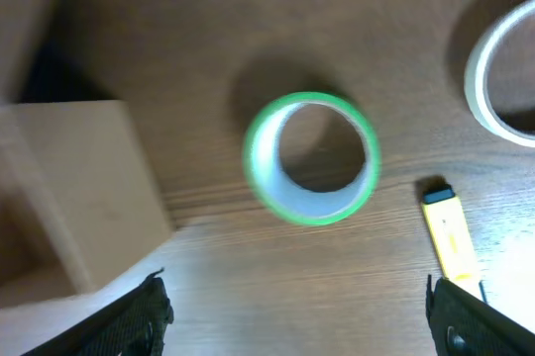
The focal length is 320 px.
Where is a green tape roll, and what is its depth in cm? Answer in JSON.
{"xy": [304, 207], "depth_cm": 23.9}
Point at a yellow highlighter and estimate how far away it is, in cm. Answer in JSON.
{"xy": [440, 201], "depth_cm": 23.8}
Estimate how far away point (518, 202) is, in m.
0.240
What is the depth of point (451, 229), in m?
0.243
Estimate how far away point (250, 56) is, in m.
0.252
